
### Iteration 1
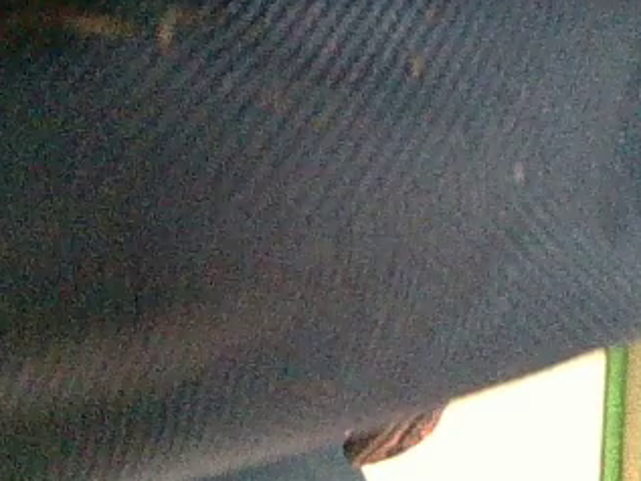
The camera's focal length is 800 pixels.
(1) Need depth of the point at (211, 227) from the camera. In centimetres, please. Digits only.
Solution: 5.8

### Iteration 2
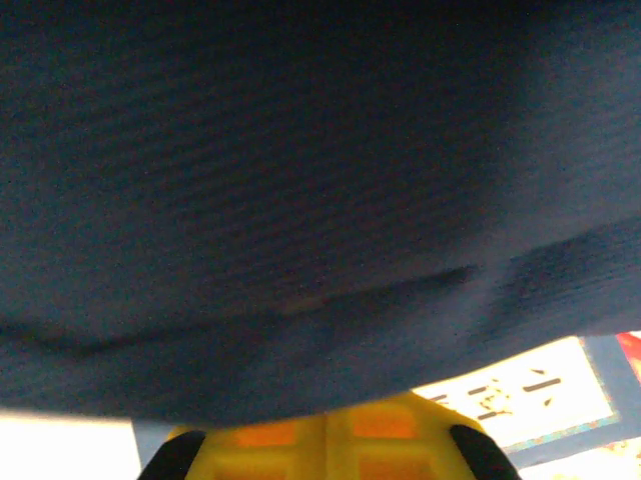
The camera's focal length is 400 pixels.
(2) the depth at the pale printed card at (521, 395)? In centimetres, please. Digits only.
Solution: 14.2
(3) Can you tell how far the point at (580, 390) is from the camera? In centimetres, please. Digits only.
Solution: 14.0
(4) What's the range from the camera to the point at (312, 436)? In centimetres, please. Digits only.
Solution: 6.2

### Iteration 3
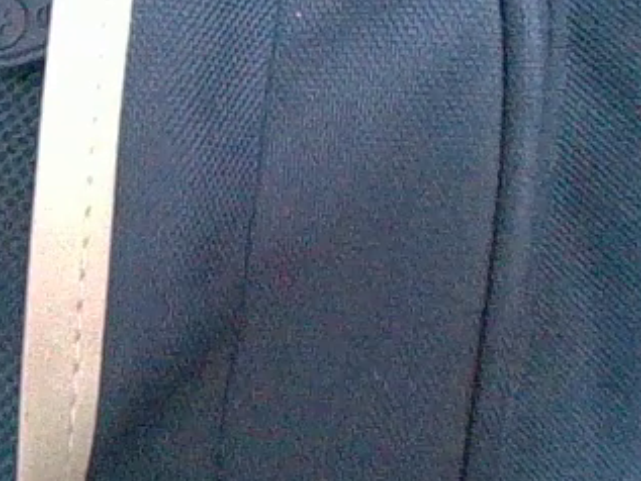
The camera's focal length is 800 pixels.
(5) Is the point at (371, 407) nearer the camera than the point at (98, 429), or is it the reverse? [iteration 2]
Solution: point at (371, 407)

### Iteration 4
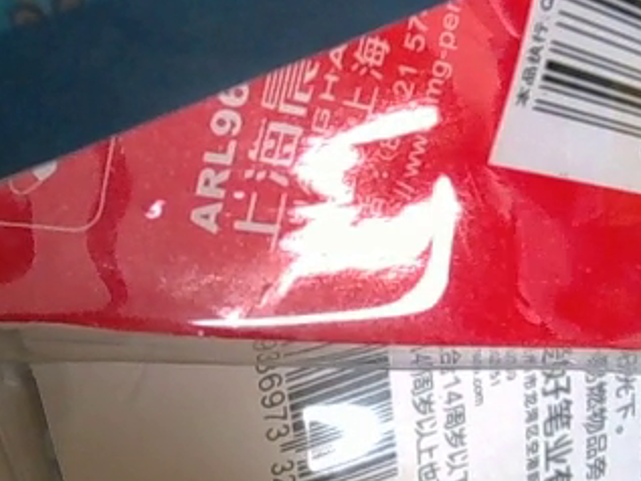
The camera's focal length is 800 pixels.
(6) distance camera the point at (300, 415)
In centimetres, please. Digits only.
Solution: 8.2
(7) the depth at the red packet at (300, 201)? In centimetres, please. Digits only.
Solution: 6.5
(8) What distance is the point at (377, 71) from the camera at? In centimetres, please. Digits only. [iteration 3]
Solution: 11.3
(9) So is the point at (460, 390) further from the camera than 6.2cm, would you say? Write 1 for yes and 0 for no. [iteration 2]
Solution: 1

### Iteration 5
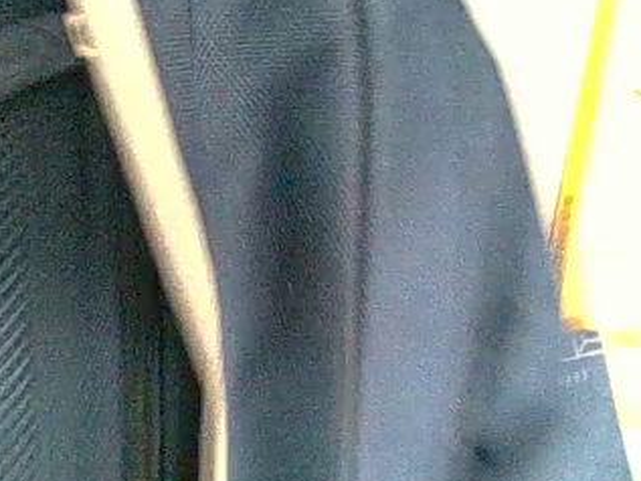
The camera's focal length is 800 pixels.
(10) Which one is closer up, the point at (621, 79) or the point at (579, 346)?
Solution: point at (579, 346)
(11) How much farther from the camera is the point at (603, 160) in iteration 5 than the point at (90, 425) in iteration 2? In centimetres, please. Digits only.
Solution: 24.3
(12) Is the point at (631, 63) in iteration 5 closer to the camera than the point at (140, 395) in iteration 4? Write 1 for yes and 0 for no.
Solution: 0
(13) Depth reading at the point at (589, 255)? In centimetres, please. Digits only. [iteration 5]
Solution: 39.6
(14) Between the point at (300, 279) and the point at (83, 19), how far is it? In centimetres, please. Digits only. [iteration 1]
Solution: 2.5
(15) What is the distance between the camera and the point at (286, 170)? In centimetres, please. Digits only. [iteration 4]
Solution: 6.4
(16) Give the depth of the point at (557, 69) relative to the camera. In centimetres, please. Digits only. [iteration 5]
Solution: 39.4
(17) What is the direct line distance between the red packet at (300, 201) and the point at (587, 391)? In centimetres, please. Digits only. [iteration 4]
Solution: 5.3
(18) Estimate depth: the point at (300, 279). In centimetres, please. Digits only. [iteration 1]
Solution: 6.1
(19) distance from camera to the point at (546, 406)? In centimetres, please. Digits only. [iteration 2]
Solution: 14.0
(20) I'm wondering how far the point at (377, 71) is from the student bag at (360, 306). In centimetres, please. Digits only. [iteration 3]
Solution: 3.3
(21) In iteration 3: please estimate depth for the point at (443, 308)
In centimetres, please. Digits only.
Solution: 11.5
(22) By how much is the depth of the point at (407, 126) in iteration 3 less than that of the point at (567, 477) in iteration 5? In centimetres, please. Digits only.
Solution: 23.3
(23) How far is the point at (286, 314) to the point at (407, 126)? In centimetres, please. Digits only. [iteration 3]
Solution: 3.1
